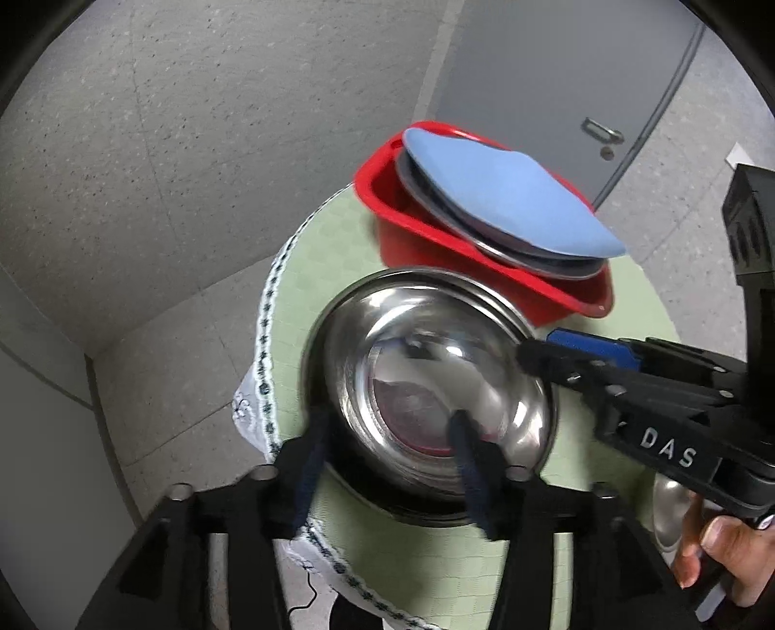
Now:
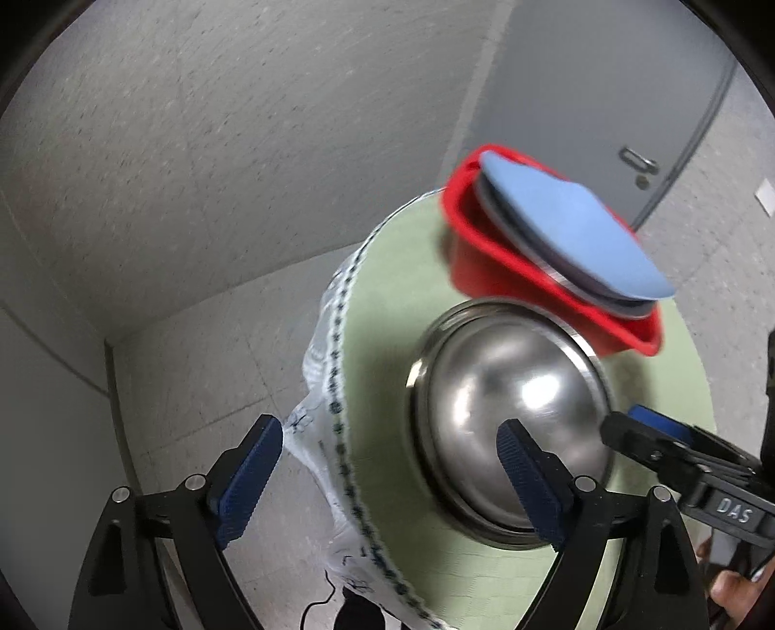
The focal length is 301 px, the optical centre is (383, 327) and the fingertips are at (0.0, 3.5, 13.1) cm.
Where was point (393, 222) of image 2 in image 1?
[327, 207]
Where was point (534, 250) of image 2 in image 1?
[453, 218]
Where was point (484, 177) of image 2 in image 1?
[406, 153]
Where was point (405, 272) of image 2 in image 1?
[336, 254]
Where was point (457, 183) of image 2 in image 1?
[376, 162]
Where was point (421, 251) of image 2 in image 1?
[353, 232]
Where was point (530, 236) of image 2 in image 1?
[447, 205]
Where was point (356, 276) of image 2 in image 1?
[286, 263]
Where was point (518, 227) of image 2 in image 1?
[437, 202]
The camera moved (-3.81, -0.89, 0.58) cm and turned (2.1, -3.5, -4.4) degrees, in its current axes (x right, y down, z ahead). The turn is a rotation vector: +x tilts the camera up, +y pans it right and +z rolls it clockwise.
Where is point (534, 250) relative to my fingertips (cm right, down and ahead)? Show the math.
In image 1: (453, 218)
Lens distortion: too large to triangulate
Estimated depth ≈ 17.9 cm
Right of the camera ≈ 10.2 cm
Down from the camera ≈ -5.2 cm
From the fingertips = (right, down, depth) − fingertips = (10.2, -5.2, 17.9) − (0.0, 3.5, 13.1) = (10.2, -8.7, 4.8) cm
Would the fingertips close on that exact spot? no
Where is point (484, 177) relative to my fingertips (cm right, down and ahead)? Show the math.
In image 1: (406, 153)
Lens distortion: too large to triangulate
Estimated depth ≈ 21.1 cm
Right of the camera ≈ 8.1 cm
Down from the camera ≈ -12.1 cm
From the fingertips = (right, down, depth) − fingertips = (8.1, -12.1, 21.1) − (0.0, 3.5, 13.1) = (8.1, -15.6, 8.0) cm
Would the fingertips close on that exact spot? no
